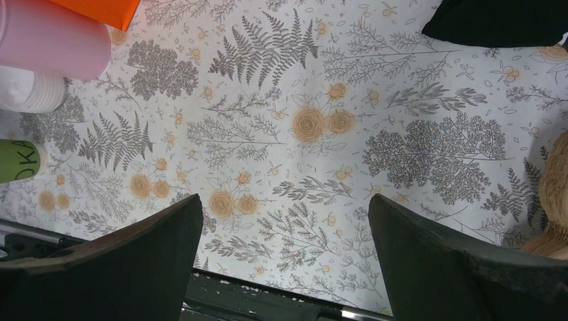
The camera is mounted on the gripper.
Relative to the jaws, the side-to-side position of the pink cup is 31.1 cm left.
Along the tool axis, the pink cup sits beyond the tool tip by 29.0 cm.
